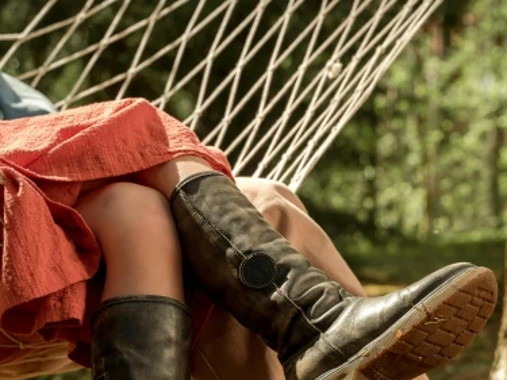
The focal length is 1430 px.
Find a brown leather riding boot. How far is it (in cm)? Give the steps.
Pixel: (319, 309)
Endpoints: (173, 217), (436, 365)
Span in pixels = √((436 − 173)² + (365 − 217)²) = 302 px
True span ≈ 35.0 cm
Distance = focal length × true span ÷ span in pixels = 1430 × 35.0 ÷ 302 = 165.7 cm
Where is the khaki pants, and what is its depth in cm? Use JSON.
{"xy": [262, 373], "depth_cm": 181.0}
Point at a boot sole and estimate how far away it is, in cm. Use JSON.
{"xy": [400, 354], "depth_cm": 161.9}
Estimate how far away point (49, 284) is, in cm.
162.6
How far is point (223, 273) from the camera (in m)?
1.707
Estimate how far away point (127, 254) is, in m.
1.681
